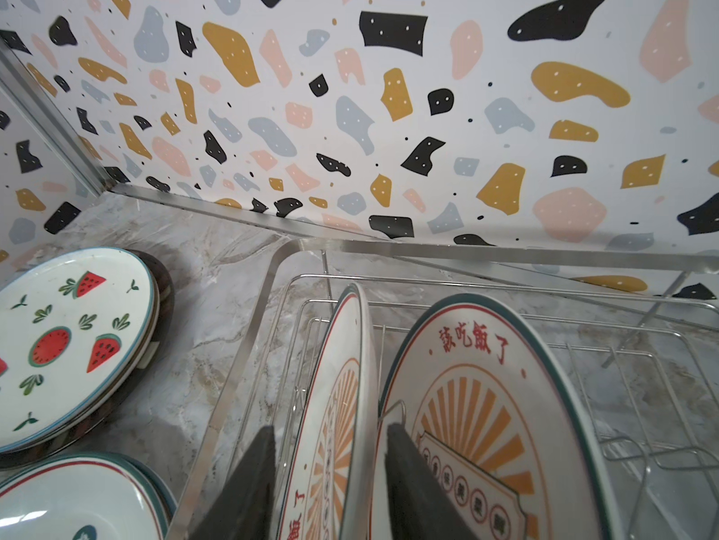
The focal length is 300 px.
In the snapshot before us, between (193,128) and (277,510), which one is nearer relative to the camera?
(277,510)

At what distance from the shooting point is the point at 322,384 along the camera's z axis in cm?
20.6

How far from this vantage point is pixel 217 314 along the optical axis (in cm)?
32.6

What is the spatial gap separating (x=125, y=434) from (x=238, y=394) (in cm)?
10.6

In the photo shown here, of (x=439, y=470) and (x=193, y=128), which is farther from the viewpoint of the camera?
(x=193, y=128)

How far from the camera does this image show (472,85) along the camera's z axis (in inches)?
9.96

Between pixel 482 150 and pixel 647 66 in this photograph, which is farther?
pixel 482 150

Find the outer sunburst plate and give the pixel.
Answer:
(340, 397)

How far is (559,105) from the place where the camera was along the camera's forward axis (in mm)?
247

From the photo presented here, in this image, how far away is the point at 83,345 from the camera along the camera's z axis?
0.276 m

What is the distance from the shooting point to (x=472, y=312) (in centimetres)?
15.7

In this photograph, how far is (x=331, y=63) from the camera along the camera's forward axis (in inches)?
10.59

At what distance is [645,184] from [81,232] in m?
0.670

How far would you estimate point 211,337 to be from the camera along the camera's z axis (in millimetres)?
311

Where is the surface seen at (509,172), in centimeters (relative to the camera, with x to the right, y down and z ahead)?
(13.8, -8.5, 29.6)

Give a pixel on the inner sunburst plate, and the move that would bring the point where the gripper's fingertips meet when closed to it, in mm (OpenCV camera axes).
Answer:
[481,411], offset (65, 11, 51)

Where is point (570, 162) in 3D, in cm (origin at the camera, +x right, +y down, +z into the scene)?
(17.8, -8.6, 27.5)

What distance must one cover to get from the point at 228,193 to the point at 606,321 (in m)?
0.478

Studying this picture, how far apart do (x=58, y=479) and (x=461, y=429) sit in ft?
0.968
